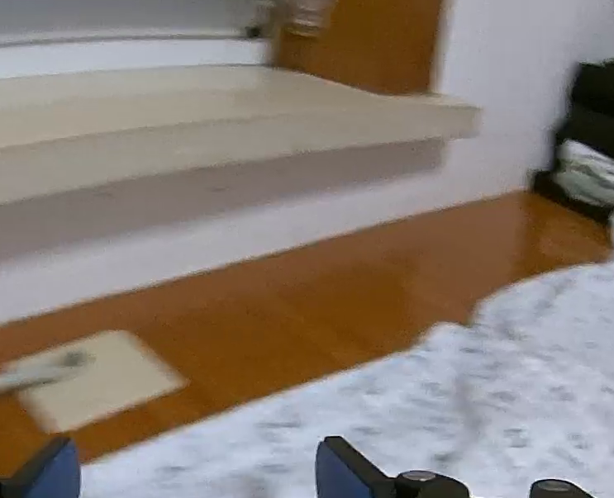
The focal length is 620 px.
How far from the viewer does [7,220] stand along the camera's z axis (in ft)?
0.916

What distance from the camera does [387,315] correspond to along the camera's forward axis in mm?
384

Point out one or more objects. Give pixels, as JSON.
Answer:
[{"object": "cream window sill", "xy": [20, 164]}, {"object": "grey cable", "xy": [40, 372]}]

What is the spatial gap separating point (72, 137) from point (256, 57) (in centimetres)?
26.1

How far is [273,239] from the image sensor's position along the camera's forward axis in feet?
1.394

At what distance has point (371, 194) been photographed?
491 millimetres

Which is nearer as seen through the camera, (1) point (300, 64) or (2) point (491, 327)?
(2) point (491, 327)

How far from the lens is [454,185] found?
585 mm

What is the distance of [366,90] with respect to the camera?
0.443 metres

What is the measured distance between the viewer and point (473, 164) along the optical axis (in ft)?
1.972

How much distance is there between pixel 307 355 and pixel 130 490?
0.139 meters

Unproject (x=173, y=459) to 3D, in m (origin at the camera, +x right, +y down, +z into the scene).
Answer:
(-0.050, 0.082, 0.227)

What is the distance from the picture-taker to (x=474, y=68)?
21.20 inches

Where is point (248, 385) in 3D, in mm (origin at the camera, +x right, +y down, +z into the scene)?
(-28, 66, 294)

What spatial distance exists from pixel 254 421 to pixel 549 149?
2.007 feet

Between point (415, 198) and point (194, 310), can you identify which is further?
point (415, 198)

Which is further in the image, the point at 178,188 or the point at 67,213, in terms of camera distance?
the point at 178,188

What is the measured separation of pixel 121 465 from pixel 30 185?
0.396ft
